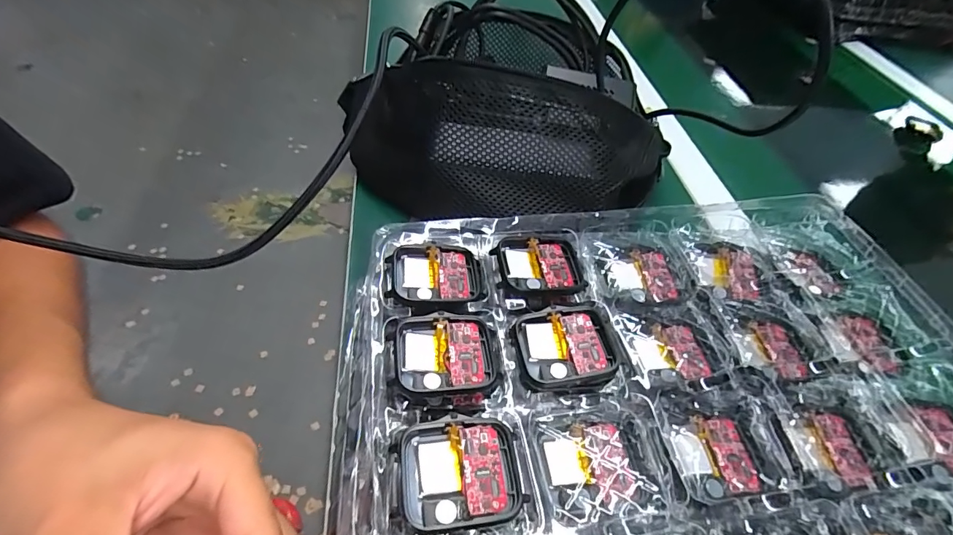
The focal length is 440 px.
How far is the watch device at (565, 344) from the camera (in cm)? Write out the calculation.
Opposite edges: (516, 350), (618, 350)
Physical size ≈ 4.7 cm
Size in the image = 618 − 516 = 102 px
Distance from the camera = focal length × physical size ÷ size in the image = 440 × 4.7 ÷ 102 = 20.3 cm
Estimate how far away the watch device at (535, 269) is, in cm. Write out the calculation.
Opposite edges: (500, 273), (582, 274)
Physical size ≈ 4.4 cm
Size in the image = √((582 − 500)² + (274 − 273)²) = 82 px
Distance from the camera = focal length × physical size ÷ size in the image = 440 × 4.4 ÷ 82 = 23.6 cm
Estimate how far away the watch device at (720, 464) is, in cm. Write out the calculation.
Opposite edges: (695, 415), (729, 497)
Physical size ≈ 3.8 cm
Size in the image = √((729 − 695)² + (497 − 415)²) = 89 px
Distance from the camera = focal length × physical size ÷ size in the image = 440 × 3.8 ÷ 89 = 18.8 cm
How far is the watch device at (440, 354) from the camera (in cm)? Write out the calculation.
Opposite edges: (393, 353), (496, 353)
Physical size ≈ 4.6 cm
Size in the image = 496 − 393 = 103 px
Distance from the camera = focal length × physical size ÷ size in the image = 440 × 4.6 ÷ 103 = 19.7 cm
